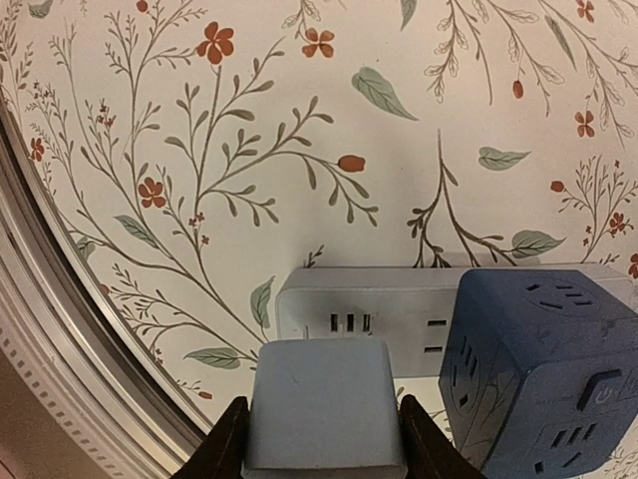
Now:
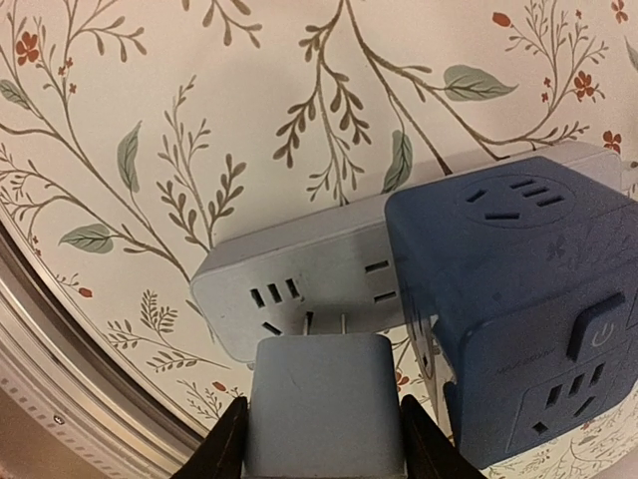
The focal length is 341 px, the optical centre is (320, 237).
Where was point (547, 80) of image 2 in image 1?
[589, 227]
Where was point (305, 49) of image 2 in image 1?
[412, 228]
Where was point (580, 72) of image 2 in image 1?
[615, 213]
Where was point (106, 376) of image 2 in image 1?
hidden
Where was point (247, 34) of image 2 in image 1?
[366, 214]
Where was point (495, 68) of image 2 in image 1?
[550, 227]
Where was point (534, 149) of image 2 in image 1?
hidden
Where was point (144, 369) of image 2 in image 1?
hidden
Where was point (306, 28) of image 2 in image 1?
[413, 211]
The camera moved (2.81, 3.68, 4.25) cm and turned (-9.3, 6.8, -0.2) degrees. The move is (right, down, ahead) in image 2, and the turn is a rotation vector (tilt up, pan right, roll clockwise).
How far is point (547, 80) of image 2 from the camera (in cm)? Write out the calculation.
Same point in image 1: (589, 227)
Lens distortion: too large to triangulate
Depth by eye: about 10.8 cm
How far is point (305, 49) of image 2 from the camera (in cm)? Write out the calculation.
Same point in image 1: (412, 228)
Lens distortion: too large to triangulate
Depth by eye: about 10.5 cm
